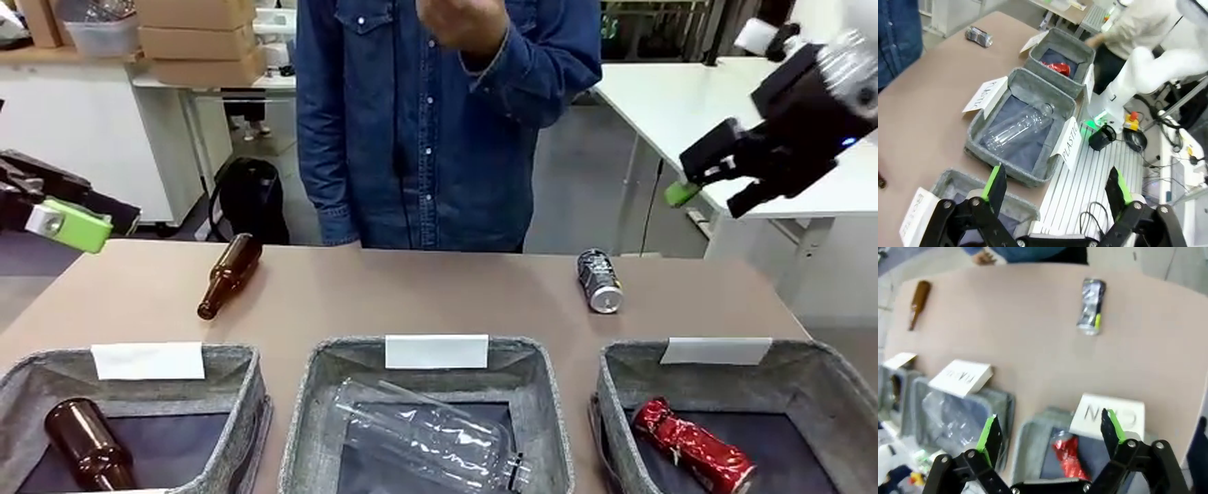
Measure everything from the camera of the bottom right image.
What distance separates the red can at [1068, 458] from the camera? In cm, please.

I'd say 35.9 cm.

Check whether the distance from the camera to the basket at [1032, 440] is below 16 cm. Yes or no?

no

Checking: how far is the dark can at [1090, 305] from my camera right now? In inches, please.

13.8 in or so.

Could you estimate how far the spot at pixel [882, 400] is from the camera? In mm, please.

Close to 581 mm.

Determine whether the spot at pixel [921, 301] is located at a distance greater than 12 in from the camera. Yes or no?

yes

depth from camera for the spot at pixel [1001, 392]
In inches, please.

17.2 in from the camera.

